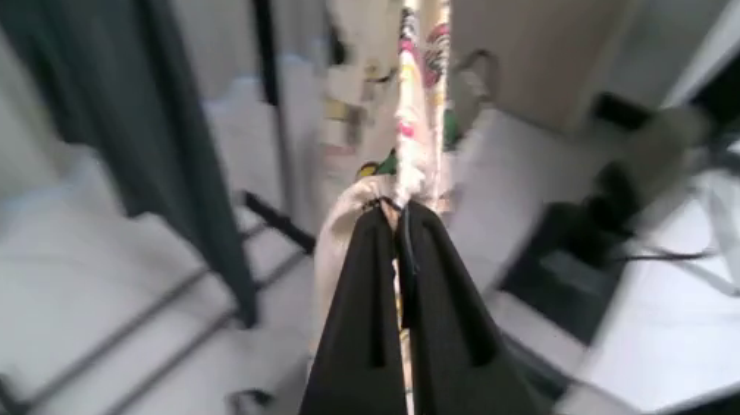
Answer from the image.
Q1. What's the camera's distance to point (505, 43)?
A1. 160.2 centimetres.

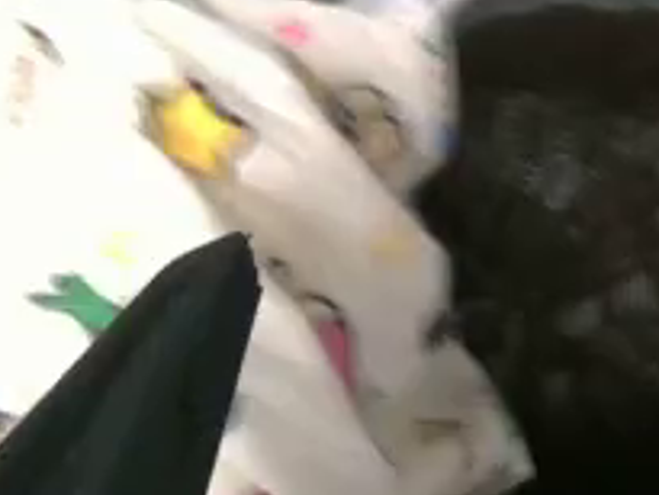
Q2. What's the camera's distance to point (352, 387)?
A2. 25.8 centimetres.

